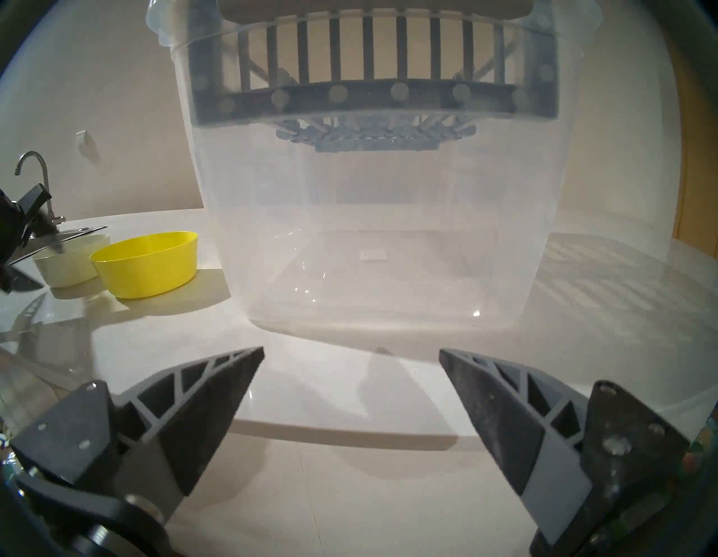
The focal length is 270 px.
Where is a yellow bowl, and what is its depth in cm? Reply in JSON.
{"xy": [145, 266], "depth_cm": 23.9}
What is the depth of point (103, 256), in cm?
27.1
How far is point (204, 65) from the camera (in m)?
0.132
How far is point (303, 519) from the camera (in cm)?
9.1
